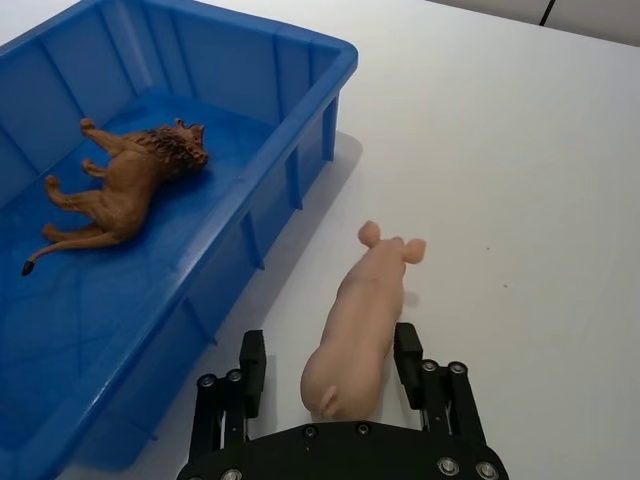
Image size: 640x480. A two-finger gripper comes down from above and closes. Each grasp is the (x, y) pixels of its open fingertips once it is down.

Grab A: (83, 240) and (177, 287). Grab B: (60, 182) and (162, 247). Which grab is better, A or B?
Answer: B

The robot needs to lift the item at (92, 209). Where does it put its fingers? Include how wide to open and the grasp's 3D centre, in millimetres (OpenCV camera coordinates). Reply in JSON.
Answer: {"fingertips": [[43, 198], [189, 198]], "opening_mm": 89, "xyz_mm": [-123, -25, 240]}

